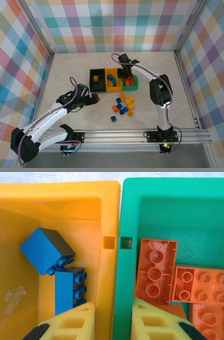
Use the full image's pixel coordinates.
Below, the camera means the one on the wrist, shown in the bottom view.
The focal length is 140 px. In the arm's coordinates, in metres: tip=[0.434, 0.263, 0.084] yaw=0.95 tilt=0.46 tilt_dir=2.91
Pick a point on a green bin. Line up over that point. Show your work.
Green bin: at (157, 188)
Spot straight below the gripper: (112, 308)
Gap right in the picture ≈ 0.027 m
Gap up in the picture ≈ 0.071 m
Picture right, in the arm's axes = (cos(yaw), sin(yaw)) = (cos(0.95), sin(0.95)) = (0.582, 0.813)
Picture up, in the arm's axes = (-sin(yaw), cos(yaw)) = (-0.813, 0.582)
Move = gap right × picture right + gap up × picture up = 0.027 × (0.582, 0.813) + 0.071 × (-0.813, 0.582) = (-0.042, 0.063) m
Target = tip + move = (0.434, 0.263) + (-0.042, 0.063) = (0.392, 0.326) m
Distance to move = √((-0.042)² + 0.063²) = 0.076 m
Lined up already (within 0.02 m)? 0.076 ≥ 0.02, so no
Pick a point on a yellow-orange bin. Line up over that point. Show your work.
Yellow-orange bin: at (70, 193)
Spot straight below the gripper: (112, 308)
Gap right in the picture ≈ -0.022 m
Gap up in the picture ≈ 0.073 m
Picture right, in the arm's axes = (cos(yaw), sin(yaw)) = (cos(0.95), sin(0.95)) = (0.582, 0.813)
Picture up, in the arm's axes = (-sin(yaw), cos(yaw)) = (-0.813, 0.582)
Move = gap right × picture right + gap up × picture up = -0.022 × (0.582, 0.813) + 0.073 × (-0.813, 0.582) = (-0.072, 0.025) m
Target = tip + move = (0.434, 0.263) + (-0.072, 0.025) = (0.362, 0.288) m
Distance to move = √((-0.072)² + 0.025²) = 0.076 m
Lined up already (within 0.02 m)? 0.076 ≥ 0.02, so no
